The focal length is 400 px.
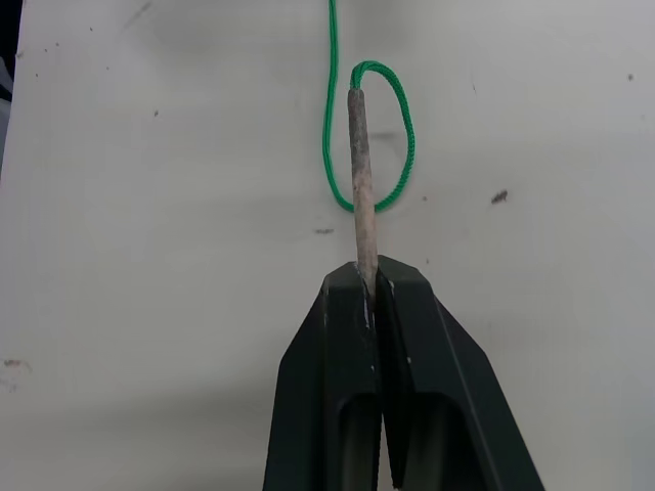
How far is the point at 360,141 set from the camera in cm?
10.3

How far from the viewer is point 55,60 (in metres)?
0.155

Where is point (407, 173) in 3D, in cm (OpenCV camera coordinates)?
(2.7, -2.3, 13.5)

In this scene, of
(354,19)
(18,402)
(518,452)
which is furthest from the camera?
(354,19)

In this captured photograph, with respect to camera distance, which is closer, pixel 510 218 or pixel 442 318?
pixel 442 318

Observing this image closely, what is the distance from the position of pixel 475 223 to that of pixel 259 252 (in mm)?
71

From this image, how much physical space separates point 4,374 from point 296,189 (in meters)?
0.102

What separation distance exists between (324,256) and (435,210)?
4.0 cm

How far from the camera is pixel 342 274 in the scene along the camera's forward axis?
82 mm

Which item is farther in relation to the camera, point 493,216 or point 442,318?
point 493,216

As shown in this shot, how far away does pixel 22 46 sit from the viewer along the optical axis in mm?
158

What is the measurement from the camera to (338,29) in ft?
0.492

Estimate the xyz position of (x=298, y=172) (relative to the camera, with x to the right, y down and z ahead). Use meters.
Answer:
(-0.010, -0.024, 0.135)

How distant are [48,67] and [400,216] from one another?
147mm

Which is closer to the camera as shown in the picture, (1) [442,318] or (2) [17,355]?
(1) [442,318]

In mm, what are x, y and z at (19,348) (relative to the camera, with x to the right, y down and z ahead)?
(-91, 31, 117)

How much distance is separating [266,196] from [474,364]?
0.087m

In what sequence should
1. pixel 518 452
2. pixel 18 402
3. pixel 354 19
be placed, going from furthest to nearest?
pixel 354 19
pixel 18 402
pixel 518 452

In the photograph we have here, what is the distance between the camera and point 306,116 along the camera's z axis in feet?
0.466

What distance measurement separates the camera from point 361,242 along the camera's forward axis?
0.093 m

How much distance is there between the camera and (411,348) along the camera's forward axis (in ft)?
0.211

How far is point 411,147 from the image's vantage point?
0.453 ft
